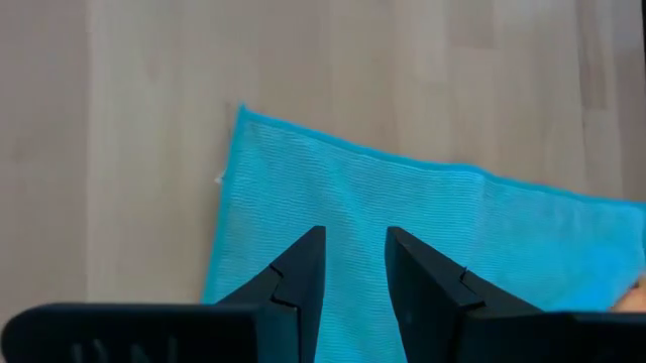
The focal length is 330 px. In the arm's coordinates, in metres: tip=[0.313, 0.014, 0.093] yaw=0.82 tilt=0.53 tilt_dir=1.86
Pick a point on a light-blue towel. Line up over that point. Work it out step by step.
Light-blue towel: pixel (546, 240)
Where the gripper would land: (296, 230)
Error right in the image ~ 0.210 m
Error up in the image ~ -0.012 m
Image right, in the arm's axes = (cos(yaw), sin(yaw)) = (cos(0.82), sin(0.82)) = (0.682, 0.731)
Image up, in the arm's axes = (-sin(yaw), cos(yaw)) = (-0.731, 0.682)
Move = error right * image right + error up * image up = 0.210 * (0.682, 0.731) + (-0.012) * (-0.731, 0.682) = (0.152, 0.145) m
New position = tip + move = (0.313, 0.014) + (0.152, 0.145) = (0.465, 0.159) m
Length of the move = sqrt(0.152**2 + 0.145**2) = 0.210 m
Lined up before the move (within 0.02 m)? 0.210 >= 0.02, so no
